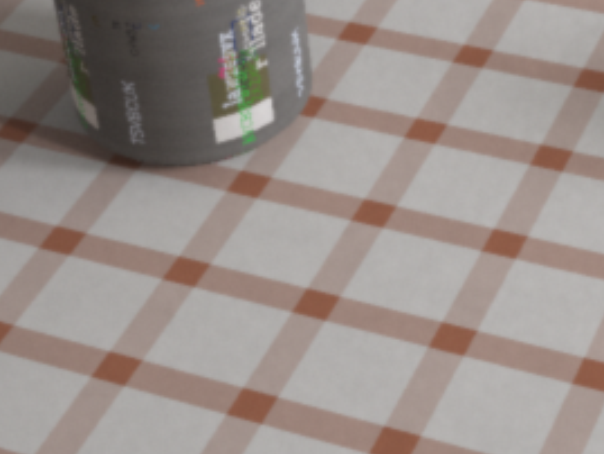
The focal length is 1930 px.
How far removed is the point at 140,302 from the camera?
62.1cm

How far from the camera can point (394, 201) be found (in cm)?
64.7

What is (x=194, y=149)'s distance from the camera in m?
0.66

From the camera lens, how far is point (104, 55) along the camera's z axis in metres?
0.64

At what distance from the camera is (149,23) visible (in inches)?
24.56

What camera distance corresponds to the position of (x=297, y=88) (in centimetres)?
67.0

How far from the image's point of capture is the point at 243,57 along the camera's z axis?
0.64 meters
